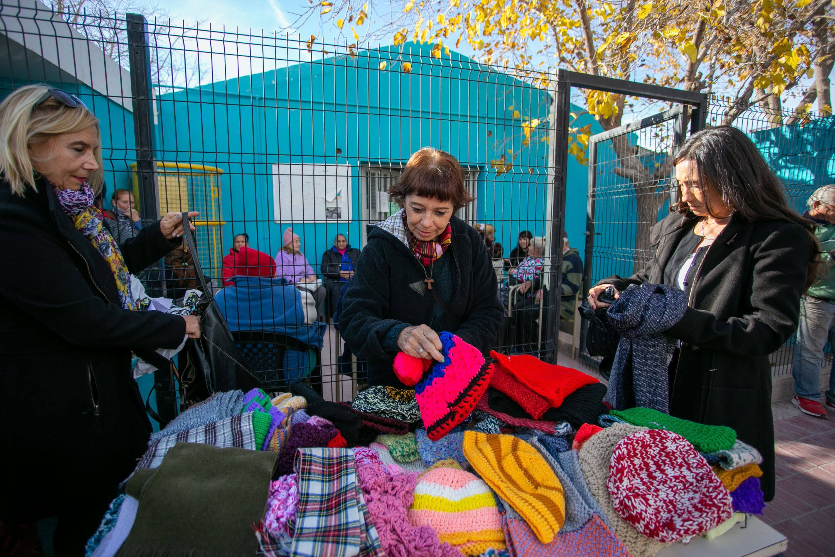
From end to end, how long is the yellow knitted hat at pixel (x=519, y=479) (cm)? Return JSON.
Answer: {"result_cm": 27.0}
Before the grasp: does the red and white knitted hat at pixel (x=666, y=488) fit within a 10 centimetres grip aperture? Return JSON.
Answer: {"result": false}
